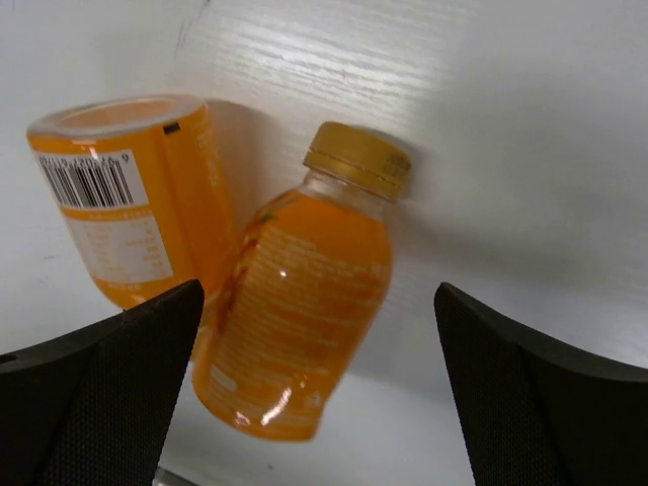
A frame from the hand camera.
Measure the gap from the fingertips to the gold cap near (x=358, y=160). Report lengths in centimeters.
5.0 centimetres.
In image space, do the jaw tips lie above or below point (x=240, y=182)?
Below.
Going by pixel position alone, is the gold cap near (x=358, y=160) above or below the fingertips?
Above.
